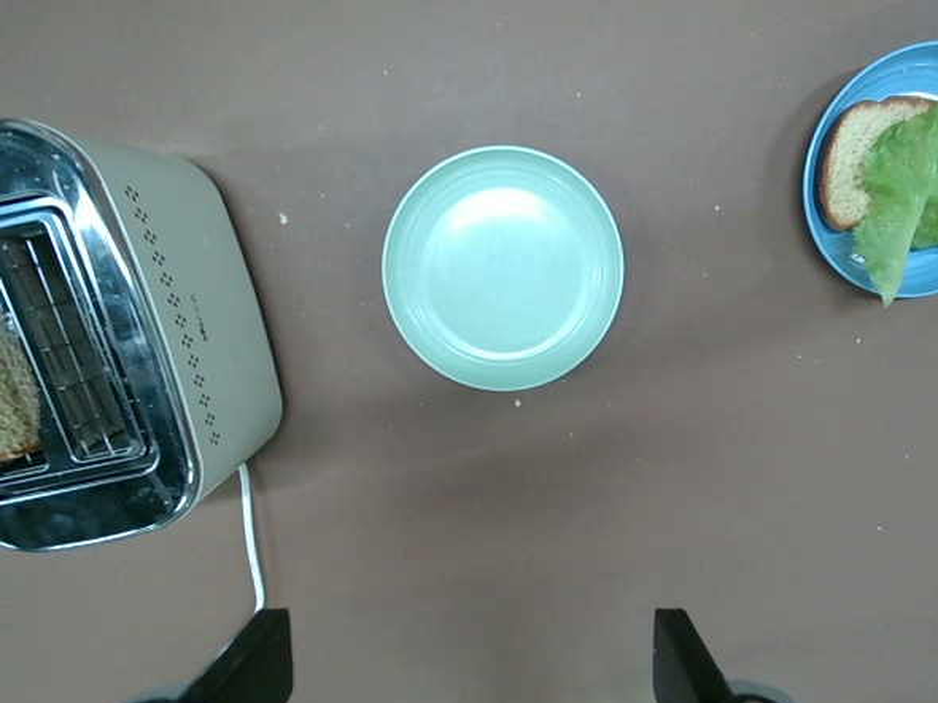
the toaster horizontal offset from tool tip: 209 mm to the left.
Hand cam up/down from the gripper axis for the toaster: Up.
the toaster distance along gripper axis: 194 mm.
